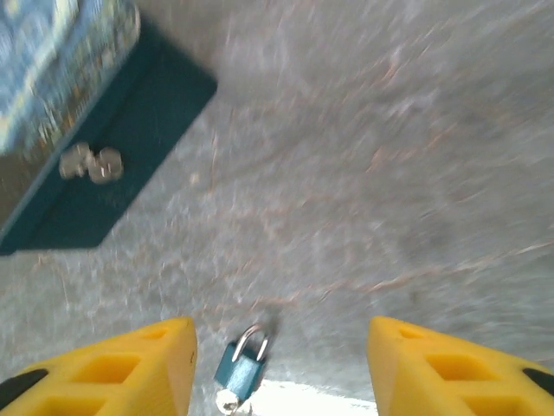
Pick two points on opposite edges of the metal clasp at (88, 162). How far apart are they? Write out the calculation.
Real size ≈ 3.9 cm
Endpoints: (60, 158), (123, 168)
Size in the image = sqrt((123 - 60)^2 + (168 - 158)^2) = 64 px
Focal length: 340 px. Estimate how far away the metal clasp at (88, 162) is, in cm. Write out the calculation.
Depth = focal length * real size / size in the image = 340 * 3.9 / 64 = 20.7 cm
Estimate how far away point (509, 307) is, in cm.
15.8
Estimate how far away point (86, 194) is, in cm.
21.5
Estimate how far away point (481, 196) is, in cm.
16.7
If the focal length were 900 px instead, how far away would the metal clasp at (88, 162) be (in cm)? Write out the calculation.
Depth = focal length * real size / size in the image = 900 * 3.9 / 64 = 54.8 cm
